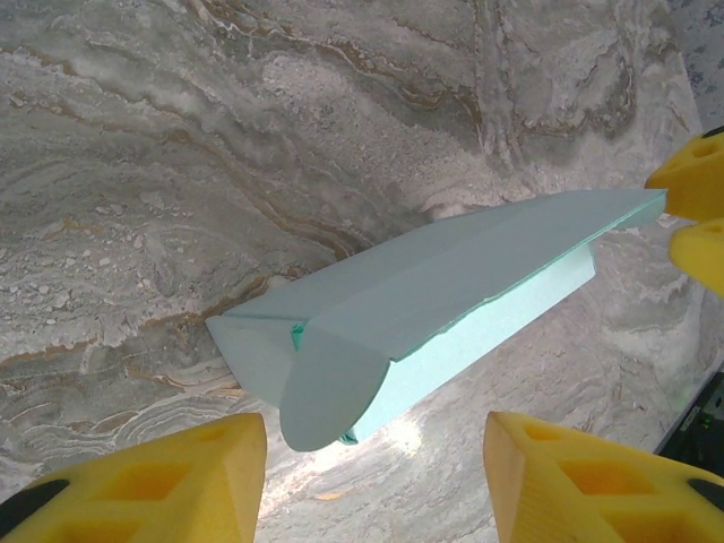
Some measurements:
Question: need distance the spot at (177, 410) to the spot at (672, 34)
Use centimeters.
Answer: about 64.8 cm

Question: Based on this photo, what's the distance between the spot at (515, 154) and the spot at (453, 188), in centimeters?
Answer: about 7.6 cm

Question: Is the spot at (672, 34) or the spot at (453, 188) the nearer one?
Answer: the spot at (453, 188)

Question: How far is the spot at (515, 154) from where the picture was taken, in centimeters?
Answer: about 34.5 cm

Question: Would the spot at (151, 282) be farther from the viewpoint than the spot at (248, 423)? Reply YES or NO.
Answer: YES

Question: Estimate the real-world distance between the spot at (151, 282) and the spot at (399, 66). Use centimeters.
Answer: about 20.5 cm

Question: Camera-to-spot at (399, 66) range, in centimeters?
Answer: about 29.1 cm

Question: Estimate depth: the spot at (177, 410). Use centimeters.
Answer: about 20.2 cm

